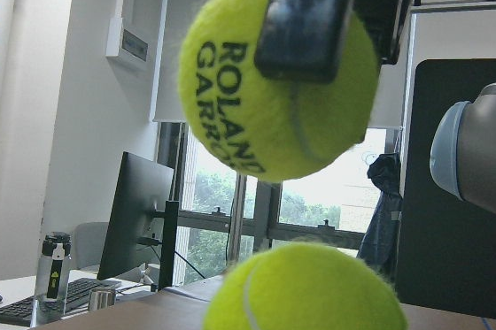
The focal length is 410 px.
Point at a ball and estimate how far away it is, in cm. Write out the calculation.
Location: (275, 131)
Edge pixels: (185, 37), (365, 128)
Size in pixels = sqrt((365 - 185)^2 + (128 - 37)^2) = 202 px
True size: about 6.5 cm
Depth = focal length * true size / size in pixels = 410 * 6.5 / 202 = 13.2 cm
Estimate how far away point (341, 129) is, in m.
0.13
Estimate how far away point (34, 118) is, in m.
2.25
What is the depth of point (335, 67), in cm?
10.7
